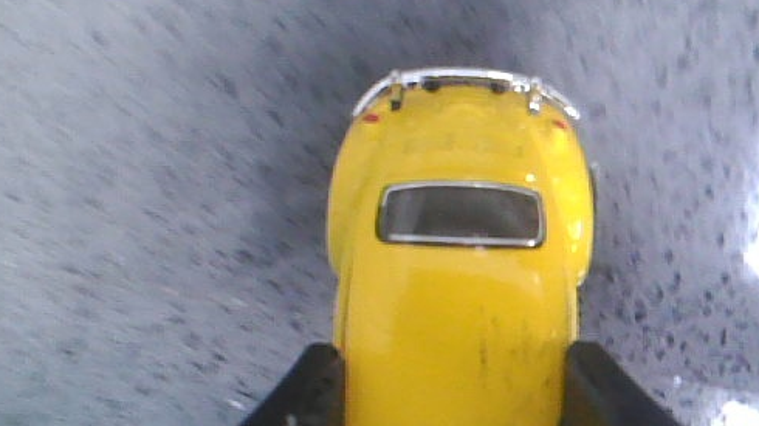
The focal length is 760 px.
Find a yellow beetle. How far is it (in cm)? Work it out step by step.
Position in the image: (459, 214)
Edge pixels: (336, 345), (564, 348)
Apparent size = √((564 - 336)² + (348 - 345)²) = 228 px
Physical size ≈ 3.4 cm
Distance = focal length · physical size / apparent size = 760 · 3.4 / 228 = 11.3 cm
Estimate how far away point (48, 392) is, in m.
0.186
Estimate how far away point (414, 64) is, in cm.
16.0
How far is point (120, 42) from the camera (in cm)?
17.3
